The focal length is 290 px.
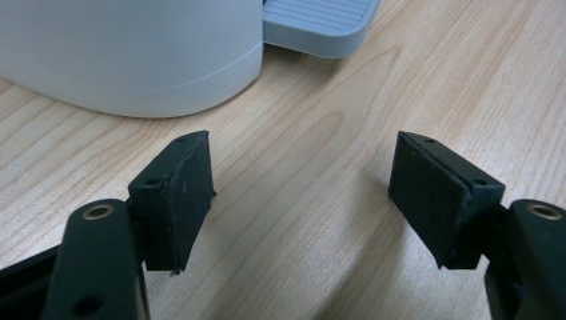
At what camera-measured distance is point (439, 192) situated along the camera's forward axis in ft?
0.24

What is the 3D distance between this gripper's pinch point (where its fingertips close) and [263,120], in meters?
0.03

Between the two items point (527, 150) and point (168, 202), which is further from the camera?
point (527, 150)

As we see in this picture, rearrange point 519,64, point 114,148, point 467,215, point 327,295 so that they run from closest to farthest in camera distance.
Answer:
point 467,215
point 327,295
point 114,148
point 519,64

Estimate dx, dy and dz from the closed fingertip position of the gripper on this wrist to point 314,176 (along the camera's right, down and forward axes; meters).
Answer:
(0.002, 0.004, -0.003)

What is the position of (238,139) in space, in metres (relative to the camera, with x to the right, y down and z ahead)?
(-0.018, -0.008, 0.115)

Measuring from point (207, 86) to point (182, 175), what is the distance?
43mm

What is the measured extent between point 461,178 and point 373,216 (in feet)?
0.13

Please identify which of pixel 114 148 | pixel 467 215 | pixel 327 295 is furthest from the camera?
pixel 114 148

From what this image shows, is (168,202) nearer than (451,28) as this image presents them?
Yes

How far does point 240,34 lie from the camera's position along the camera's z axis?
0.10m

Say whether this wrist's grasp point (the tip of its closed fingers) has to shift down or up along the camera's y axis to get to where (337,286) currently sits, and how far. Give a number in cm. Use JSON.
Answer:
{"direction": "down", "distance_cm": 3.8}

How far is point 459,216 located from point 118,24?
3.93 inches

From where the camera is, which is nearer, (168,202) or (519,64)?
(168,202)

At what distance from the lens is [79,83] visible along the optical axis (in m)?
0.10

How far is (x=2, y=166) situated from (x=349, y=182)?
0.13m

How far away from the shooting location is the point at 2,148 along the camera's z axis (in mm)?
112

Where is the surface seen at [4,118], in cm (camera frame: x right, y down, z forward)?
(-11.4, -1.7, 11.8)

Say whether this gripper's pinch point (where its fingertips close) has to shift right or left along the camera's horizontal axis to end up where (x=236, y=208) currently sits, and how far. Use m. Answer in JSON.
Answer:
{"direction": "left", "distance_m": 0.026}

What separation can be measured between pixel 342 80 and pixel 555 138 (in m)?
0.09

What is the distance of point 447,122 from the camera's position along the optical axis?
12.0 centimetres

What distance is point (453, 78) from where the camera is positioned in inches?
5.12

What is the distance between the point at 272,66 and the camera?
0.13m

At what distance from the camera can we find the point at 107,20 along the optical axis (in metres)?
0.08

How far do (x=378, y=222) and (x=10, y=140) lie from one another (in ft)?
0.47

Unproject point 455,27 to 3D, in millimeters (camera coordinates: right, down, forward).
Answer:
(87, -67, 144)

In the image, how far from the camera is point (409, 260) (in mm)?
96
